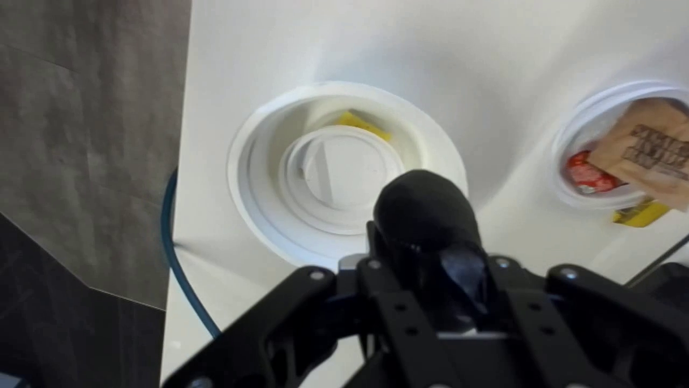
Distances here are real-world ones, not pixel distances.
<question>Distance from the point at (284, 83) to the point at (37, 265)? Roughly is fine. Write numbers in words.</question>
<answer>two hundred eighteen centimetres</answer>
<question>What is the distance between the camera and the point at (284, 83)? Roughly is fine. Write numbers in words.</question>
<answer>twenty-seven centimetres</answer>
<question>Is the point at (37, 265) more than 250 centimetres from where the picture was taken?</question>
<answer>no</answer>
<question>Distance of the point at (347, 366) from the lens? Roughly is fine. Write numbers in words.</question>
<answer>fifty centimetres</answer>
